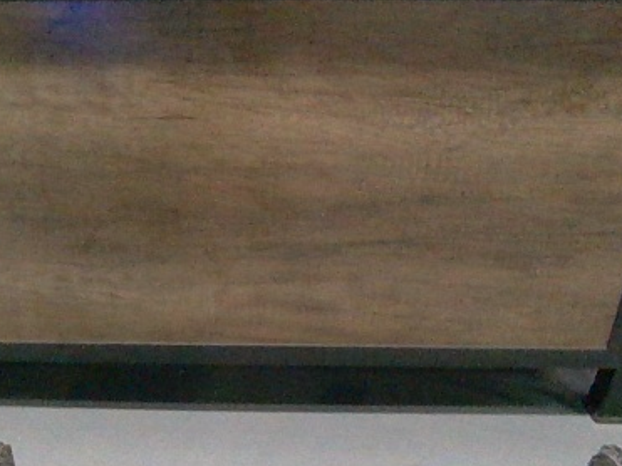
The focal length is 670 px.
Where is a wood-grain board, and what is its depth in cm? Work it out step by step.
Position in the image: (305, 170)
Edge pixels: (230, 0), (230, 342)
Size in the image = 342 − 0 = 342 px
Physical size ≈ 39.8 cm
Depth = focal length × physical size ÷ size in the image = 670 × 39.8 ÷ 342 = 78.0 cm
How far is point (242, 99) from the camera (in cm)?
69.9
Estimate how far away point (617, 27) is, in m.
0.66
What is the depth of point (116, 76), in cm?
69.1
